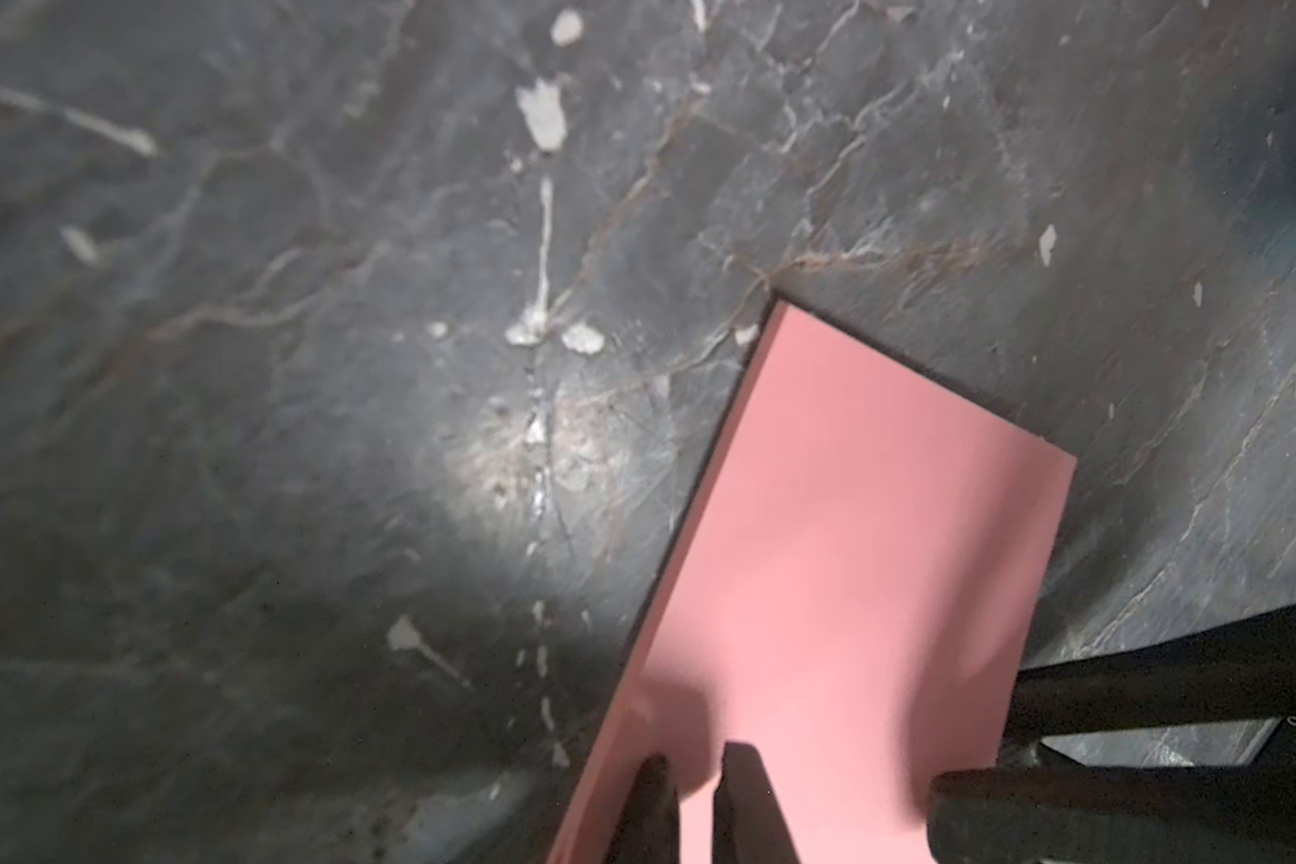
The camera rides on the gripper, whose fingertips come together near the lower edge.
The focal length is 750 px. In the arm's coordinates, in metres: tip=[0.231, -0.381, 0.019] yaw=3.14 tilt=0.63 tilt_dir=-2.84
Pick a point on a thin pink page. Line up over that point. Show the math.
Thin pink page: at (866, 539)
Where the gripper would land: (694, 797)
Offset right in the picture ≈ 0.029 m
Offset up in the picture ≈ 0.026 m
Picture right, in the arm's axes = (cos(yaw), sin(yaw)) = (cos(3.14), sin(3.14)) = (-1.000, 0.002)
Picture up, in the arm's axes = (-sin(yaw), cos(yaw)) = (-0.002, -1.000)
Move = offset right × picture right + offset up × picture up = 0.029 × (-1.000, 0.002) + 0.026 × (-0.002, -1.000) = (-0.029, -0.026) m
New position = tip + move = (0.231, -0.381) + (-0.029, -0.026) = (0.202, -0.407) m
Length of the move = √((-0.029)² + (-0.026)²) = 0.039 m
Already lined up (within 0.02 m)? 0.039 ≥ 0.02, so no
